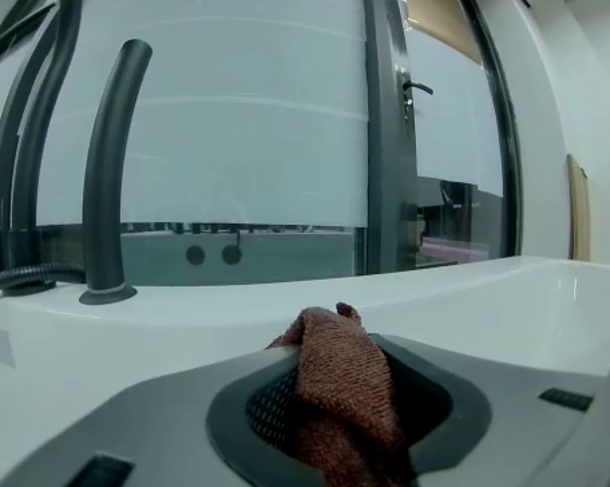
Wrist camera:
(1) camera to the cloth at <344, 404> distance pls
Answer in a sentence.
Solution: The depth of the cloth at <344, 404> is 6.1 centimetres.
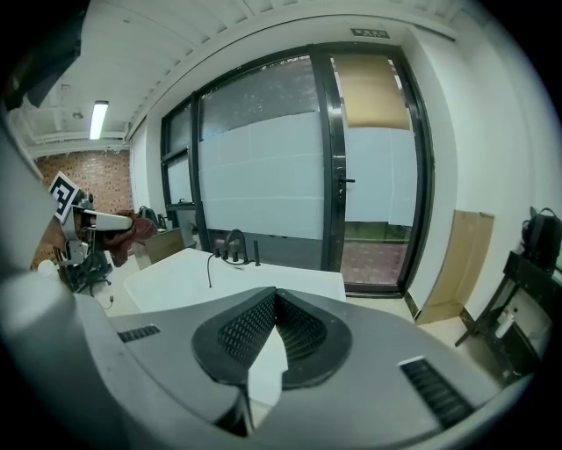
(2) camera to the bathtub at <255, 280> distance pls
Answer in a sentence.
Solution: The depth of the bathtub at <255, 280> is 92.8 centimetres.
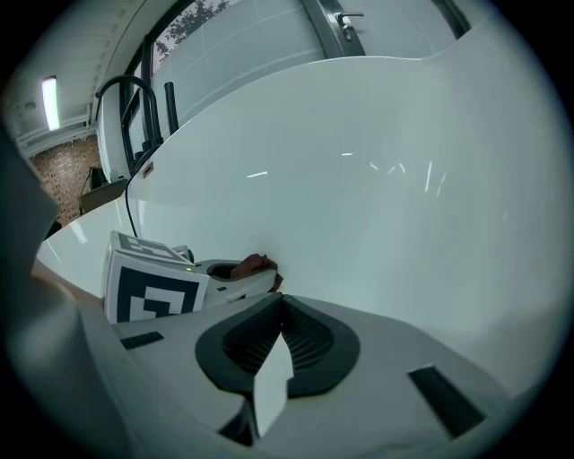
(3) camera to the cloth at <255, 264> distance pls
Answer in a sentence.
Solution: The depth of the cloth at <255, 264> is 18.9 centimetres.
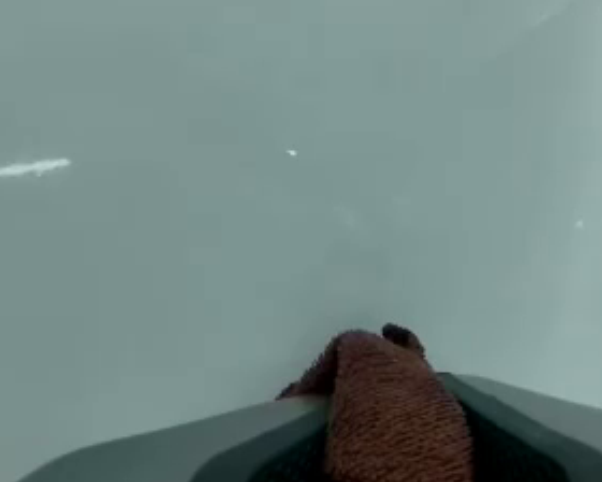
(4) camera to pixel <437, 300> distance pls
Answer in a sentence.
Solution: The depth of pixel <437, 300> is 12.3 centimetres.
